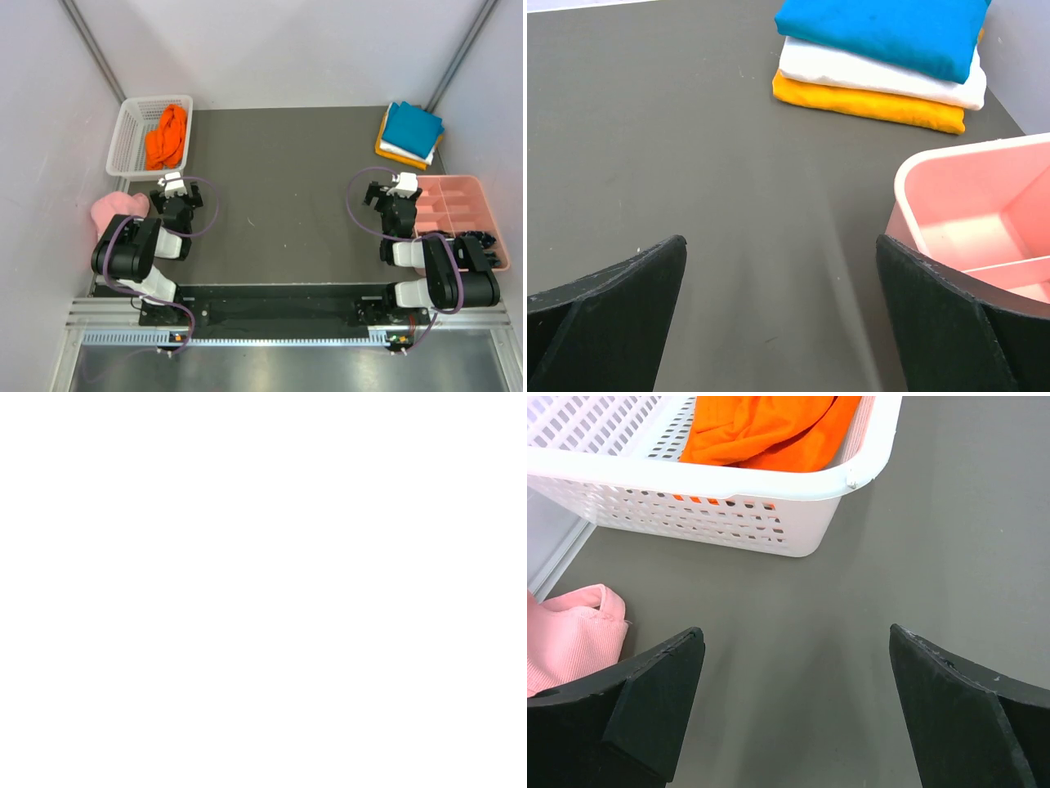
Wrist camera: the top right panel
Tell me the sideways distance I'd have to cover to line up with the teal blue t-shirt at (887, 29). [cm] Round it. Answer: 8 centimeters to the right.
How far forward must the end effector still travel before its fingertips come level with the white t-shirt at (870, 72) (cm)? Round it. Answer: ~18 centimeters.
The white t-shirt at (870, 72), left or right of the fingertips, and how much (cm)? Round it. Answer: 7 centimeters to the right.
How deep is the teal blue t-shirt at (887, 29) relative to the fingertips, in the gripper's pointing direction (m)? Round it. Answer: ~0.18 meters.
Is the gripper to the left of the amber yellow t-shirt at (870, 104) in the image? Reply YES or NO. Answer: YES.
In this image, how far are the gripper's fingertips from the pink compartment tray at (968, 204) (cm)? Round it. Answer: ~15 centimeters.
